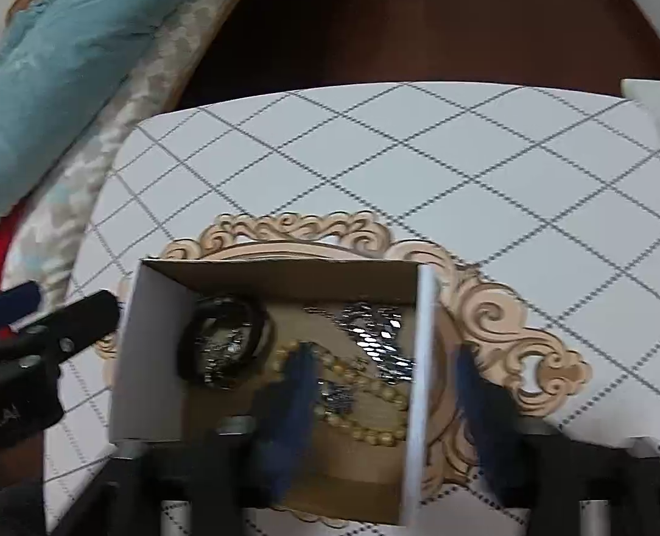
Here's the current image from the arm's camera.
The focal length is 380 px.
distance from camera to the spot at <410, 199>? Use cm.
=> 25.8 centimetres
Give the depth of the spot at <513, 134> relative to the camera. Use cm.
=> 25.1 centimetres
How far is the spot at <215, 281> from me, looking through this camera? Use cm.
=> 23.3 centimetres
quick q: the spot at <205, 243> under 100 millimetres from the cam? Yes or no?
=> No
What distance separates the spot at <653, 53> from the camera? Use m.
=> 0.672 metres
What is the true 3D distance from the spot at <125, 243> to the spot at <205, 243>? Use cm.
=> 10.5 centimetres
